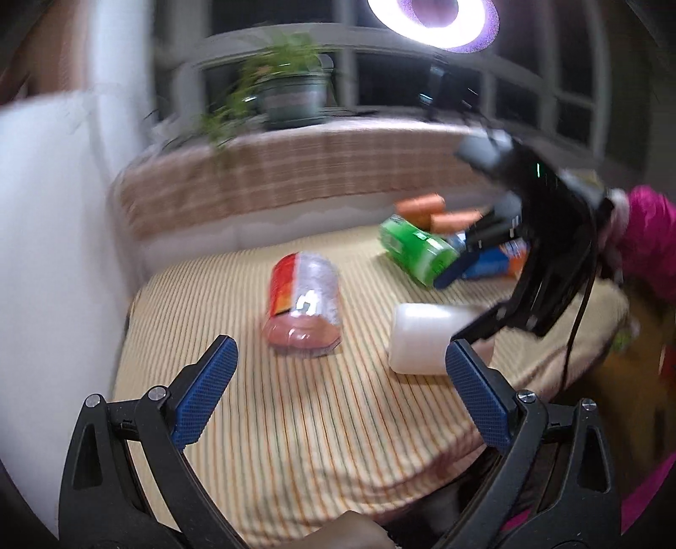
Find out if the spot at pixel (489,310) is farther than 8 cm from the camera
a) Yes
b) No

a) Yes

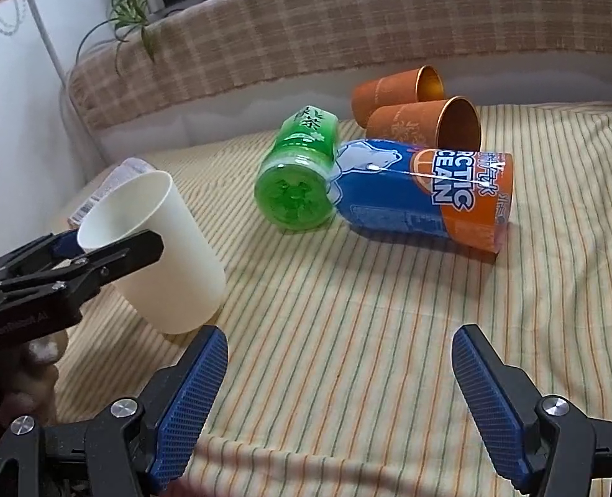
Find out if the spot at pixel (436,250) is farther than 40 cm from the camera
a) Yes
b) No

b) No

